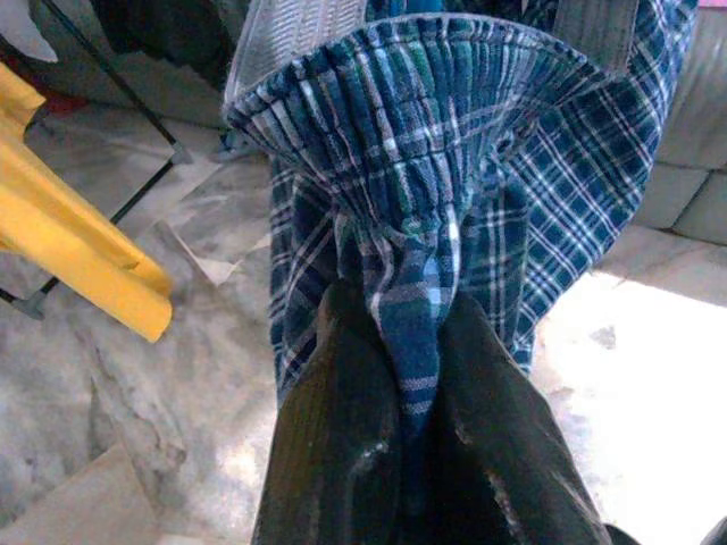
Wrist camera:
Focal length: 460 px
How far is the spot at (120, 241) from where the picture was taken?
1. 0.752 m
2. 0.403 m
1. 0.752 m
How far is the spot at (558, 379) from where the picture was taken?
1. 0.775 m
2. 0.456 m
1. 0.775 m
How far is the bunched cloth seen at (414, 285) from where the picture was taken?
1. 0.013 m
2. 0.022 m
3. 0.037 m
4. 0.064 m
4. 0.064 m
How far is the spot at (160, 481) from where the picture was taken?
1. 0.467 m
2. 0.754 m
2. 0.754 m
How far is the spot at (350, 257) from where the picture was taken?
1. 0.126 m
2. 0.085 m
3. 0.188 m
2. 0.085 m
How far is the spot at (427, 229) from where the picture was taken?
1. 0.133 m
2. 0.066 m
2. 0.066 m
